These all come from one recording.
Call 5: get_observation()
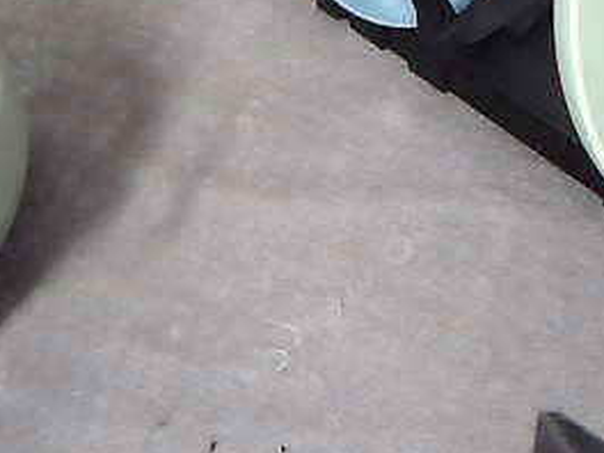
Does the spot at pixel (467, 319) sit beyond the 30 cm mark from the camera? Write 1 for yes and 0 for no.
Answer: 1
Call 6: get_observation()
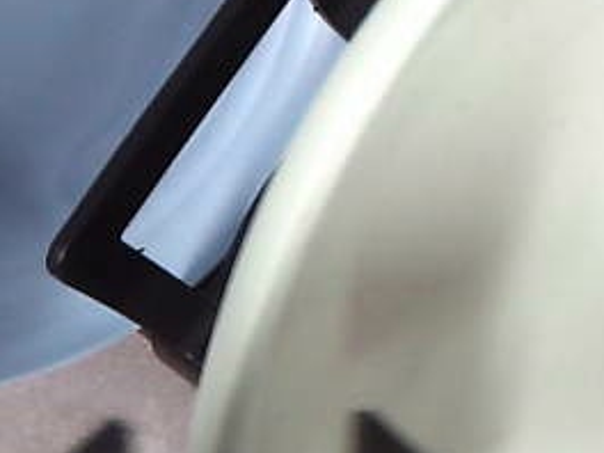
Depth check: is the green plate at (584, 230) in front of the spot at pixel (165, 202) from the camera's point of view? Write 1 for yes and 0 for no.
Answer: 1
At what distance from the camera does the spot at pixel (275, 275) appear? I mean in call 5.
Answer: The camera sees the spot at pixel (275, 275) at a depth of 45.8 cm.
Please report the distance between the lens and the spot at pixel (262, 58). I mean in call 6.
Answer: The spot at pixel (262, 58) has a depth from the camera of 27.8 cm.
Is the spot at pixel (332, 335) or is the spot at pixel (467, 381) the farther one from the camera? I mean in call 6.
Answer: Of the pair the spot at pixel (332, 335) and the spot at pixel (467, 381), the one farther out is the spot at pixel (467, 381).
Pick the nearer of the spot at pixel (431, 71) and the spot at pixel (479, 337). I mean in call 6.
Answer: The nearer to the camera, of the spot at pixel (431, 71) and the spot at pixel (479, 337), is the spot at pixel (431, 71).
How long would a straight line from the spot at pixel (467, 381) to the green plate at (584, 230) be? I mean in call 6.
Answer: Going straight from the spot at pixel (467, 381) to the green plate at (584, 230) covers 2.9 cm.
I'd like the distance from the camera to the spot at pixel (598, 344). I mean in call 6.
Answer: The estimated depth of the spot at pixel (598, 344) from the camera is 17.2 cm.
